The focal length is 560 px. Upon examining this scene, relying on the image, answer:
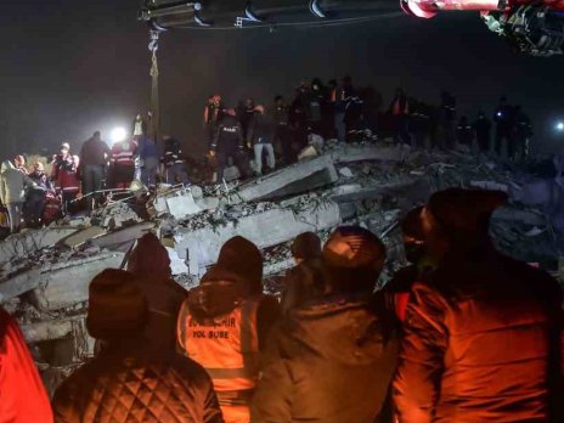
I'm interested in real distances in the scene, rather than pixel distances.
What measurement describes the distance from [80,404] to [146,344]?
1.24ft

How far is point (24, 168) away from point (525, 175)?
15.7 meters

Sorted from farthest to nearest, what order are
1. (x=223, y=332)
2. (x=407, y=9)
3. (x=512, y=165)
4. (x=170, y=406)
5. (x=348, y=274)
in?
(x=512, y=165), (x=407, y=9), (x=223, y=332), (x=348, y=274), (x=170, y=406)

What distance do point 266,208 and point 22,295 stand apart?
21.1ft

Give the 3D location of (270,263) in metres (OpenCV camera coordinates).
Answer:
(-0.31, 1.21, 13.37)

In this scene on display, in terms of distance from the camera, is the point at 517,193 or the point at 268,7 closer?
the point at 268,7

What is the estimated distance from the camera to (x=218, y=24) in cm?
822

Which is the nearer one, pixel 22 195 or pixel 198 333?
pixel 198 333

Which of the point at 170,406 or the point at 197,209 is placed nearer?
the point at 170,406

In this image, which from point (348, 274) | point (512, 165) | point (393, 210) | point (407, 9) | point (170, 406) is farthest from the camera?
point (512, 165)

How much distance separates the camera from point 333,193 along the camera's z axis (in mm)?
14338

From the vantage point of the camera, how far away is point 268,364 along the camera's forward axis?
10.1ft

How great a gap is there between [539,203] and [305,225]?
6.59m

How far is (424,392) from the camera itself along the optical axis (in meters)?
2.86

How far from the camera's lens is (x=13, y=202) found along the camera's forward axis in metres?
15.3

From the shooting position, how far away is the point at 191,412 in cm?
258

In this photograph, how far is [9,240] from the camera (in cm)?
1456

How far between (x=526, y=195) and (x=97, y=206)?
474 inches

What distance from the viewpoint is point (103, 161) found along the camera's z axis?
16160mm

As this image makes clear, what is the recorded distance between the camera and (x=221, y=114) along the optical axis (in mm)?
15967

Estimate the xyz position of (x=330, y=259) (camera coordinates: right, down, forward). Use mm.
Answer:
(259, 264, 3171)

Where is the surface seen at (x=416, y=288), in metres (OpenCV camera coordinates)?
(0.66, 0.38, 2.90)

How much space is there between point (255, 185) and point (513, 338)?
40.6ft
